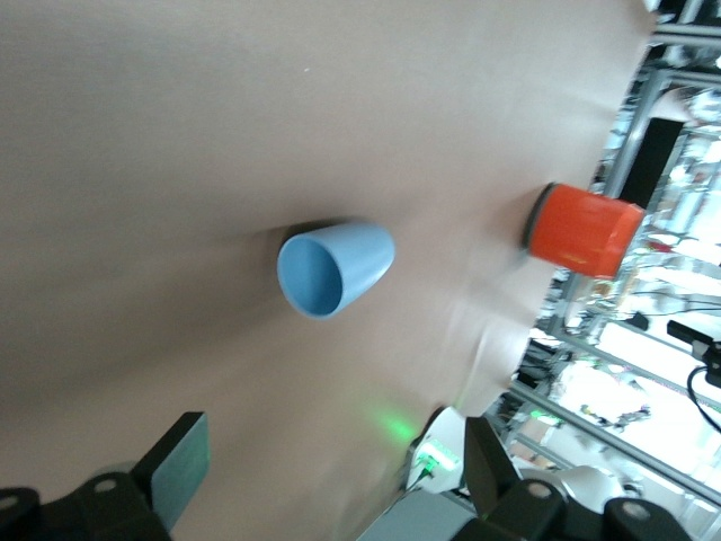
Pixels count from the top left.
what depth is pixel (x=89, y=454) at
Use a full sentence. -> The distance between the lens and pixel (x=89, y=454) is 33.1 cm.
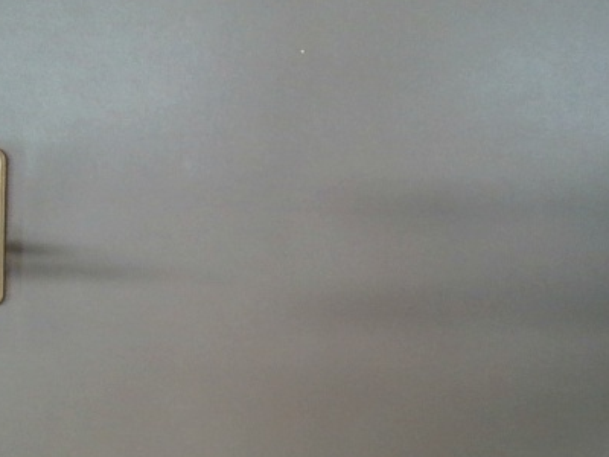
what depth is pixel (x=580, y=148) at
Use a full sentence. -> The distance between the lens and pixel (x=580, y=148) is 59.8 cm.
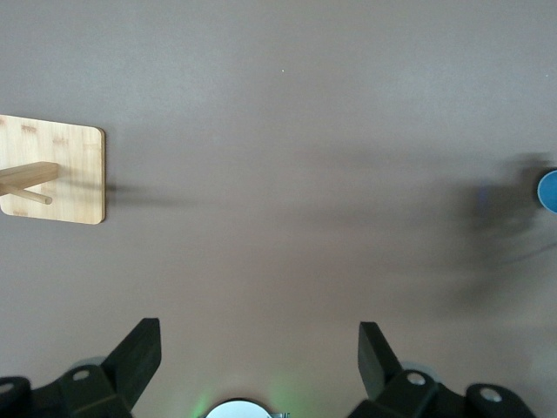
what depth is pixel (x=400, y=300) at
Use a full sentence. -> The distance between the lens and pixel (x=400, y=300) is 64.9 cm.
